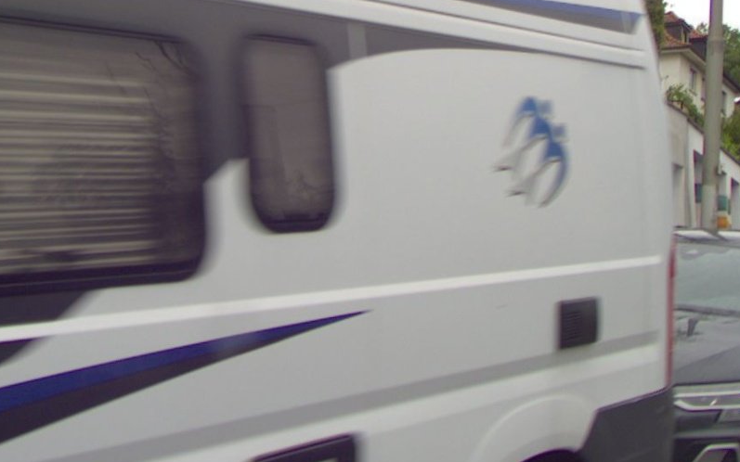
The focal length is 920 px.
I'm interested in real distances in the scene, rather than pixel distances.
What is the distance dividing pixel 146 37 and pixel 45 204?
0.39m

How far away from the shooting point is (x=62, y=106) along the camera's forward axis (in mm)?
1845

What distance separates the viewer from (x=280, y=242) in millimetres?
2042

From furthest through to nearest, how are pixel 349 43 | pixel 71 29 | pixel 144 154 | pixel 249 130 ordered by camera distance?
pixel 349 43 → pixel 249 130 → pixel 144 154 → pixel 71 29

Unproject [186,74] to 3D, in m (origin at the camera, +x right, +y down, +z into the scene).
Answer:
(-0.42, -0.34, 2.05)

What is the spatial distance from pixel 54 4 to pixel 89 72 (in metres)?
0.26

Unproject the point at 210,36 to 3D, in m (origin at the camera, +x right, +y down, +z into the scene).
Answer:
(-0.35, -0.41, 1.97)

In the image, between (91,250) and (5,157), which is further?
(91,250)

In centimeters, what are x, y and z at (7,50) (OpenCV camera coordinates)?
(-71, -34, 174)

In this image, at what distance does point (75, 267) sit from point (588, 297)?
1.86 m

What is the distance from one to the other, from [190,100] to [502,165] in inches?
45.4

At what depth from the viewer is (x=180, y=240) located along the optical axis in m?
2.00

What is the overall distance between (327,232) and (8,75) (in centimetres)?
79

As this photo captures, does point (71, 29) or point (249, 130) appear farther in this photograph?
point (249, 130)

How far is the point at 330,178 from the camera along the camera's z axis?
93.0 inches

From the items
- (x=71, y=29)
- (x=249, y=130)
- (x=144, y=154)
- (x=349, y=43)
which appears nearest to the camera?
(x=71, y=29)

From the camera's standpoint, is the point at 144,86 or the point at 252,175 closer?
the point at 144,86

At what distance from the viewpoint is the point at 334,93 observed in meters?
2.34

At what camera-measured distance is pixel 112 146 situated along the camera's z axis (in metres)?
2.08

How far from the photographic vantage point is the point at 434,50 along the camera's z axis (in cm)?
265

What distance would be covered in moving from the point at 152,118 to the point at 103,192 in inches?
8.0

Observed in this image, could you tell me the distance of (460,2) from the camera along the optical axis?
2.76m

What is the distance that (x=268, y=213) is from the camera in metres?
2.16
